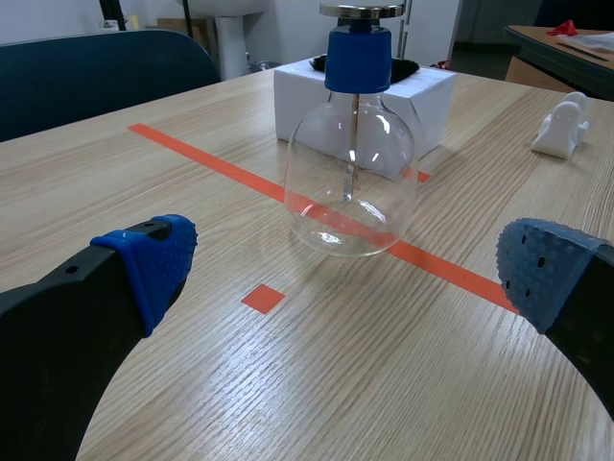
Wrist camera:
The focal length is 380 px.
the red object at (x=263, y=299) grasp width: 1.8 centimeters
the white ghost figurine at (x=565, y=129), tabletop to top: 5.7 centimeters
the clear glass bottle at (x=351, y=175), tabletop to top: 11.2 centimeters
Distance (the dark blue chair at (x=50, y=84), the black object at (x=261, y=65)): 201.3 centimeters
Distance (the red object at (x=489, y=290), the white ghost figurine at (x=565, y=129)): 26.0 centimeters
